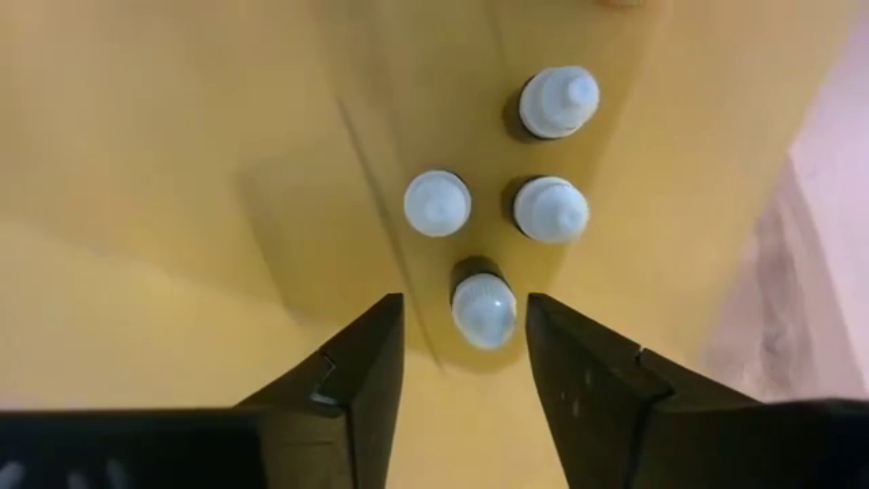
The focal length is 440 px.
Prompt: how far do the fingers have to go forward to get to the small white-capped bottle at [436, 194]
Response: 1.3 cm

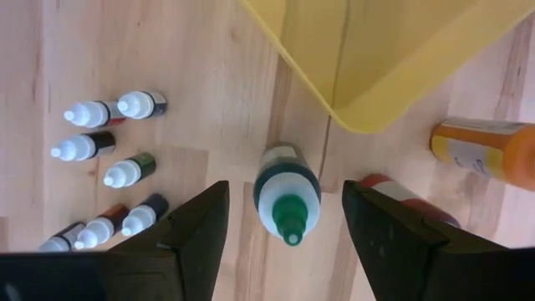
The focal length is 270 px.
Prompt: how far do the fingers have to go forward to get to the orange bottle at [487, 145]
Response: 4.6 cm

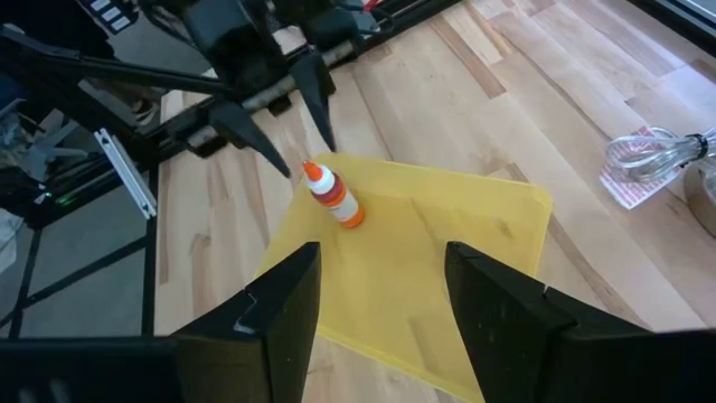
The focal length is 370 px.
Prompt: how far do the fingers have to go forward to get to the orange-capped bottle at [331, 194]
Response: 25.2 cm

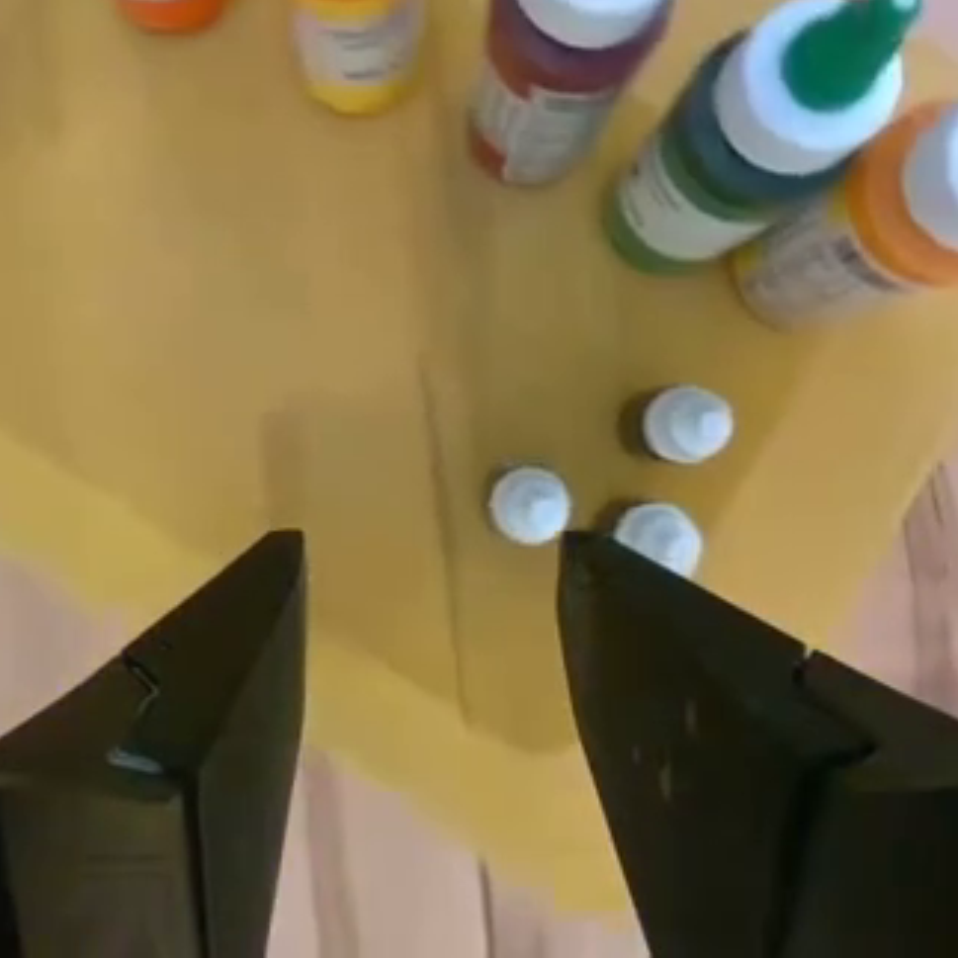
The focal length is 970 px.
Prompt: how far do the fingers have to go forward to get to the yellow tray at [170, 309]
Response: 15.9 cm

